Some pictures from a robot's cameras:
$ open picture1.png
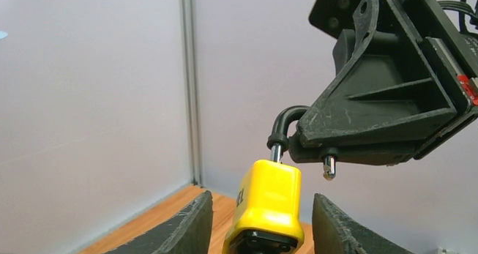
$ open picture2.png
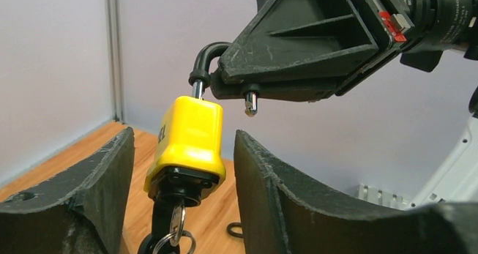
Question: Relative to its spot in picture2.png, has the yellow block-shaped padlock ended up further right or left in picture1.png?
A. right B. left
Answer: A

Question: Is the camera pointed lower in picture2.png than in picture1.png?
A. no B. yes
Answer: B

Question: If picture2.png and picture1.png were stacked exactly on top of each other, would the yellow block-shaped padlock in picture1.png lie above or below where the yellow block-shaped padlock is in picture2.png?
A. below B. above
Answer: A

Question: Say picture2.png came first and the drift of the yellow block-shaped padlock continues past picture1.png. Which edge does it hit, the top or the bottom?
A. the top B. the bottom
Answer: B

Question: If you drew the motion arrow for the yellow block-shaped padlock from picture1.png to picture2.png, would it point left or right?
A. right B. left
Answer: B

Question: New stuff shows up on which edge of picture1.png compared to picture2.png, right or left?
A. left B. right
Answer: A

